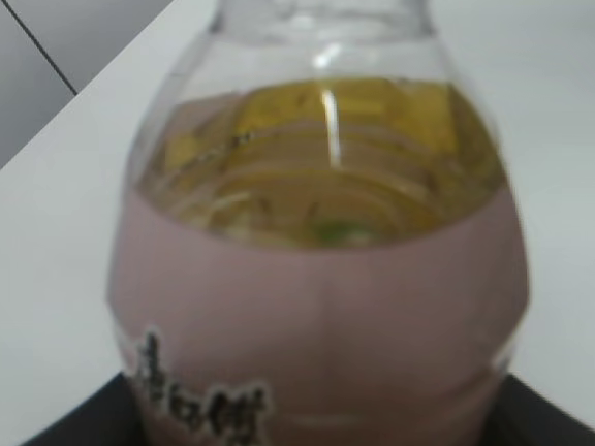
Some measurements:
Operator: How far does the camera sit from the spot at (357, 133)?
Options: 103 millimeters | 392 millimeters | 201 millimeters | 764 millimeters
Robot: 392 millimeters
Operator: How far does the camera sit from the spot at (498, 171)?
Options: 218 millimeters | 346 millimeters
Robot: 346 millimeters
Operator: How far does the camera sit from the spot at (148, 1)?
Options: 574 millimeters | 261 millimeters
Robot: 574 millimeters
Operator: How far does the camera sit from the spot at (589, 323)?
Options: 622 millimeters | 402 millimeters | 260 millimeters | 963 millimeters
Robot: 260 millimeters
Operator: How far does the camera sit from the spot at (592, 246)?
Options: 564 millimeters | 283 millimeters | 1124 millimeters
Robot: 283 millimeters
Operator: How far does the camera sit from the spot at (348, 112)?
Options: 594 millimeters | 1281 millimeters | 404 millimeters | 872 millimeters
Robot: 404 millimeters
